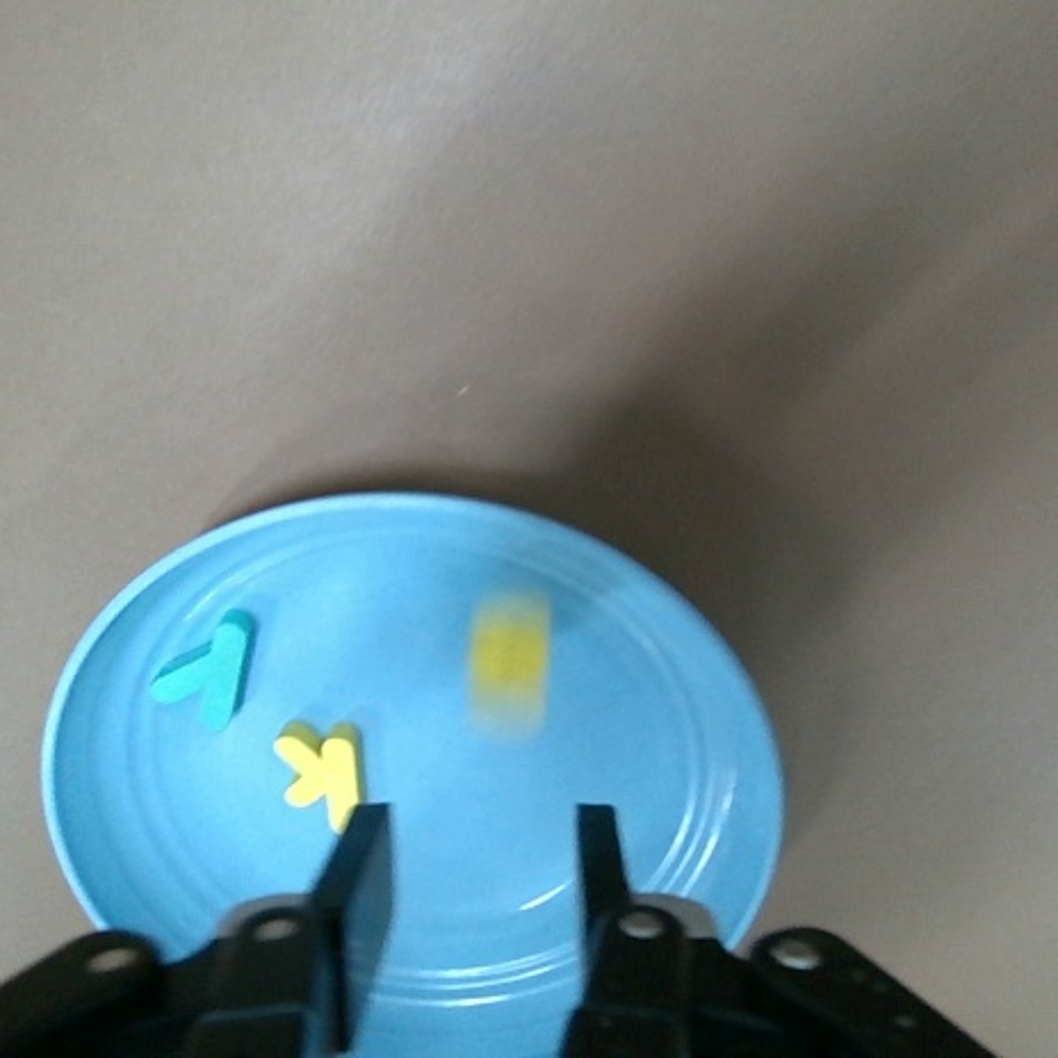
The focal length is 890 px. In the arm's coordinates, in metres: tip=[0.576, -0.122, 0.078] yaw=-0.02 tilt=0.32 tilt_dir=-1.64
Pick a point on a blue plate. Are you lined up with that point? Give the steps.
Blue plate: at (466, 660)
Spot straight below the gripper: (500, 639)
Error right in the image ~ -0.010 m
Error up in the image ~ -0.007 m
Image right, in the arm's axes = (cos(yaw), sin(yaw)) = (cos(-0.02), sin(-0.02)) = (1.000, -0.020)
Image up, in the arm's axes = (-sin(yaw), cos(yaw)) = (0.020, 1.000)
Move = error right * image right + error up * image up = -0.010 * (1.000, -0.020) + (-0.007) * (0.020, 1.000) = (-0.010, -0.007) m
Goal = tip + move = (0.576, -0.122) + (-0.010, -0.007) = (0.566, -0.129) m
Distance to move = sqrt((-0.010)**2 + (-0.007)**2) = 0.012 m
Lined up (within 0.02 m)? 0.012 < 0.02, so yes
